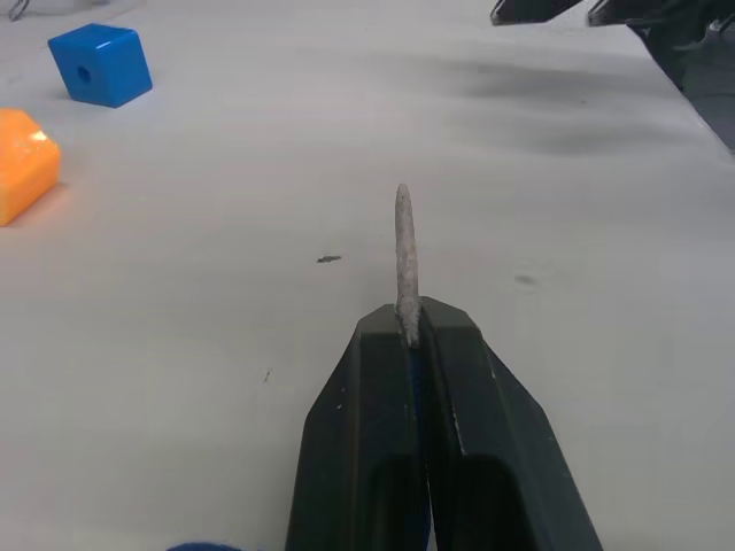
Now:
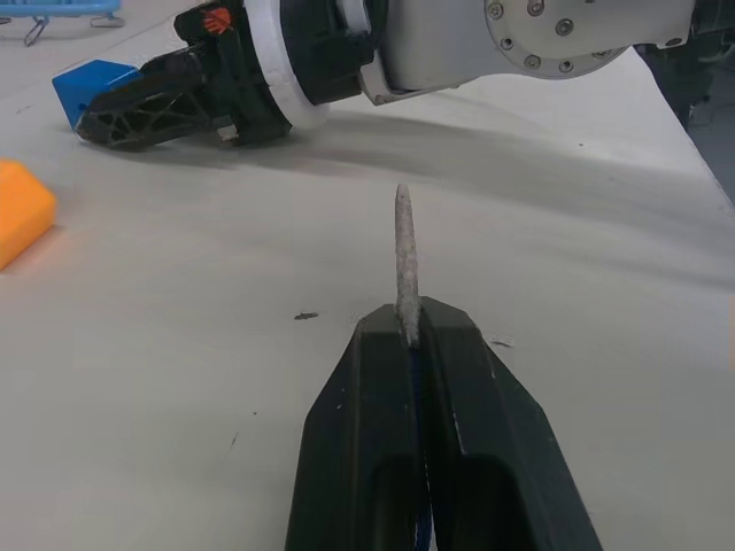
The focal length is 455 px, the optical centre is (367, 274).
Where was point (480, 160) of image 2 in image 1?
[486, 119]
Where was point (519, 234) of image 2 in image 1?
[532, 184]
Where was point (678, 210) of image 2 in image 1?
[683, 162]
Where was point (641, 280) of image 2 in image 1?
[655, 223]
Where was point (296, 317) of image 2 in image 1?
[319, 260]
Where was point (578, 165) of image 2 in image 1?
[582, 124]
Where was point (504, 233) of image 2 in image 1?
[517, 183]
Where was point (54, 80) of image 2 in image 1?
[50, 42]
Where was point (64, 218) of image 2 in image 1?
[68, 176]
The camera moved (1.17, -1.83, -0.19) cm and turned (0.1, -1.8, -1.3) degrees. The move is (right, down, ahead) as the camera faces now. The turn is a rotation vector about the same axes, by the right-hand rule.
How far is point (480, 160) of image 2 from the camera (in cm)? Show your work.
In image 1: (486, 119)
Lens distortion: small
With the camera's turn undone = (486, 119) rotated by (-0.1, 1.8, 1.3) degrees = (505, 121)
Disparity in y = 121 − 160 = -39 px
Pixels from centre = 121 − 274 = -153 px
Depth = (focal length × move down − pixels from centre × move ahead) / disparity = (455 × (-1.83) − (-153) × (-0.19)) / (-39) = (-832.65 − 29.07) / (-39) = -861.72 / (-39) = 22.1 cm
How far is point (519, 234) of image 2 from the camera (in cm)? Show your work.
In image 1: (532, 184)
Lens distortion: small
With the camera's turn undone = (532, 184) rotated by (-0.1, 1.8, 1.3) degrees = (550, 188)
Disparity in y = 188 − 234 = -46 px
Pixels from centre = 188 − 274 = -86 px
Depth = (focal length × move down − pixels from centre × move ahead) / disparity = (455 × (-1.83) − (-86) × (-0.19)) / (-46) = (-832.65 − 16.34) / (-46) = -848.99 / (-46) = 18.5 cm
